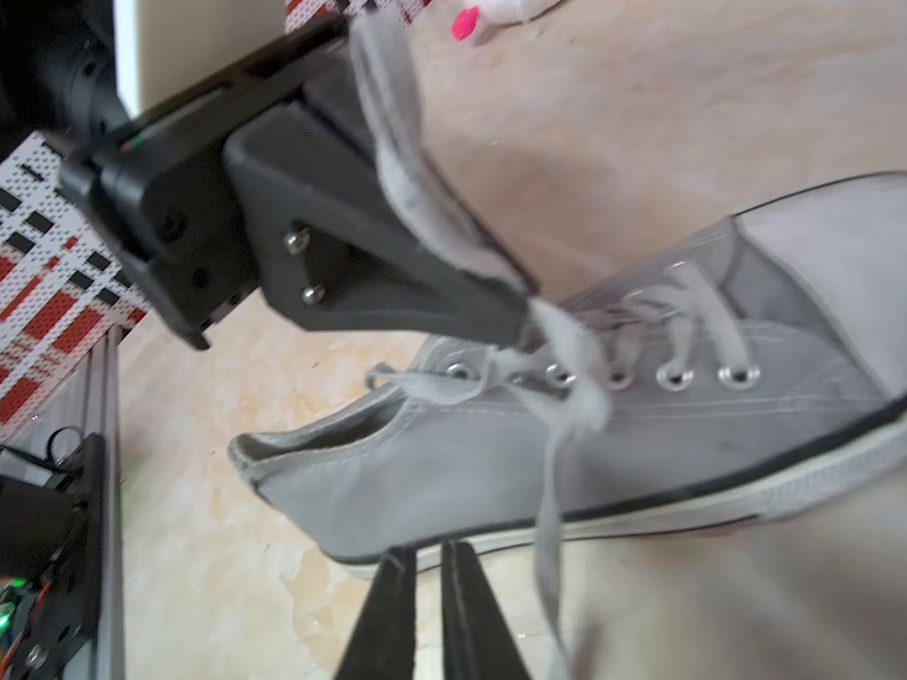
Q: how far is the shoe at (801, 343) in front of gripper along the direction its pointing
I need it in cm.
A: about 5.0 cm
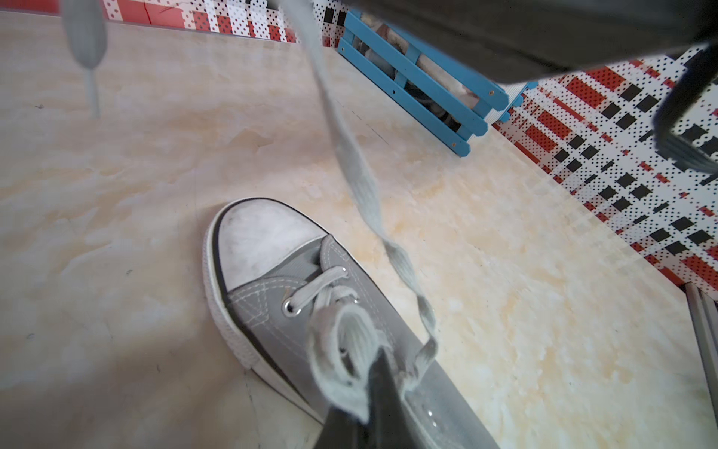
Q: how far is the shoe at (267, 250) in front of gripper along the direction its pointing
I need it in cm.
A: about 5.8 cm
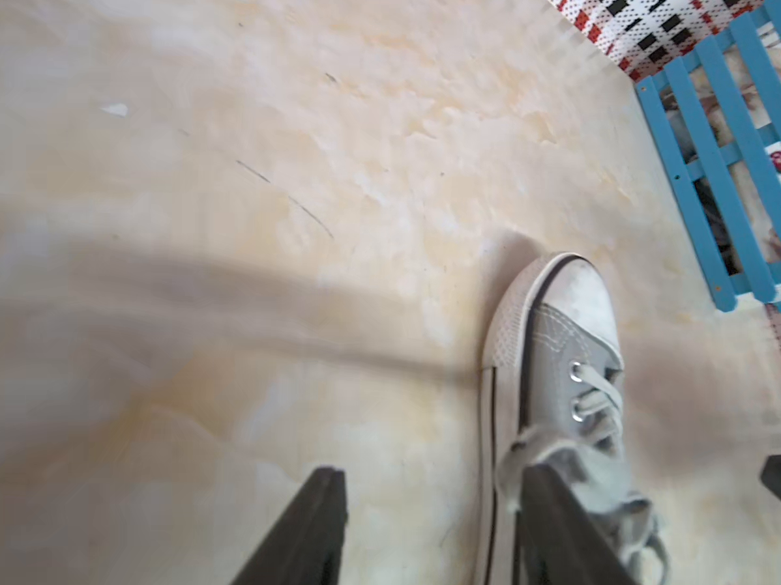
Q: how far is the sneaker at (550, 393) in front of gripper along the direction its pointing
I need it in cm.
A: about 8.5 cm
